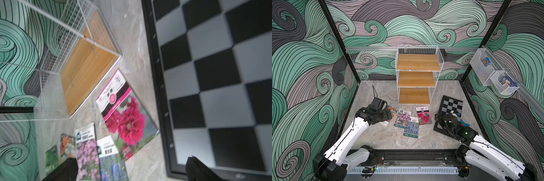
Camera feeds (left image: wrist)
**Does the extended centerline of the gripper come within 1.2 in of the red-flower bag at 122,112?**
No.

**Is the black-framed chessboard at 219,85 to the gripper's left or to its right?**
Right.

**how far is the black-framed chessboard at 219,85 in front of gripper along the direction its pointing**
2.6 in.

